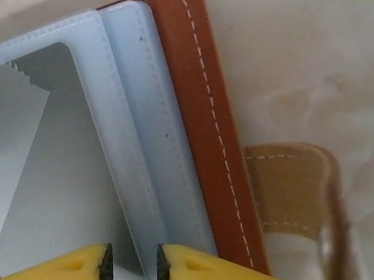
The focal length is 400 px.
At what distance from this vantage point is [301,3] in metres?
0.093

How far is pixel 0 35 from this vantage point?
111mm

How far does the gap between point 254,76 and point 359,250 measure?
0.159 feet

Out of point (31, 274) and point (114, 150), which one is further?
point (114, 150)

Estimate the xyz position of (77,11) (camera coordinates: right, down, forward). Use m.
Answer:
(-0.030, -0.035, 0.104)

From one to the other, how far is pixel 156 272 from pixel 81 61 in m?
0.056

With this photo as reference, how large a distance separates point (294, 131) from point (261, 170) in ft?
0.041

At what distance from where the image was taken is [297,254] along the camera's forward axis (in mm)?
105

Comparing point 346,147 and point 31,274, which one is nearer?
point 31,274

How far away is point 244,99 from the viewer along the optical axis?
10.0 centimetres

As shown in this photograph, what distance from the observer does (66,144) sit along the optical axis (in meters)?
0.099

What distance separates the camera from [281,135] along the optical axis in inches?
3.94

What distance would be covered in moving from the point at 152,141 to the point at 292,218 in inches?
1.57

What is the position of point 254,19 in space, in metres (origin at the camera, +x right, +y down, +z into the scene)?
(0.016, -0.029, 0.096)

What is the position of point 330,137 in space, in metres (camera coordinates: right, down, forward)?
(0.033, -0.001, 0.098)

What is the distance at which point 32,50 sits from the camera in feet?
0.317

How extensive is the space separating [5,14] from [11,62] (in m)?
0.021

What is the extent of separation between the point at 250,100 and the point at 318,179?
0.025 meters

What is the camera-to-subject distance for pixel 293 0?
0.306ft

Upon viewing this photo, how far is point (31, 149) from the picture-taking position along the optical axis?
0.335 feet
